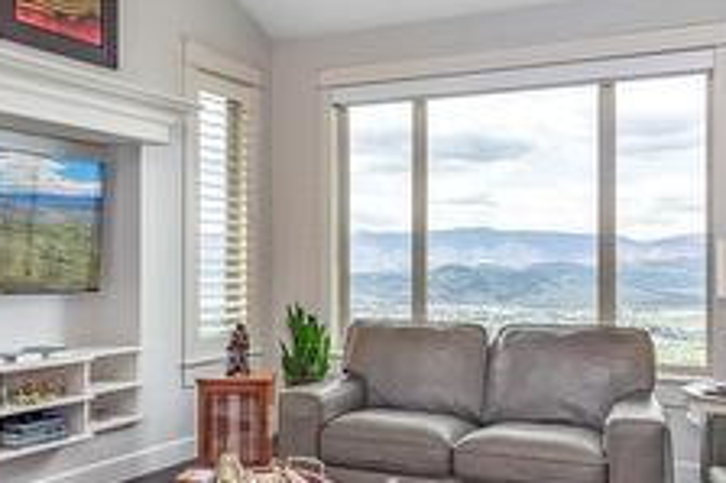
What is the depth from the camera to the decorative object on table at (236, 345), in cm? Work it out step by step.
Opposite edges: (239, 320), (237, 376)
Physical size parallel to the image plane ≈ 32.0 cm
Size in the image = √((239 - 237)² + (376 - 320)²) = 56 px
Focal length ≈ 790 px
Distance from the camera = focal length × physical size / size in the image = 790 × 32.0 / 56 = 451.4 cm
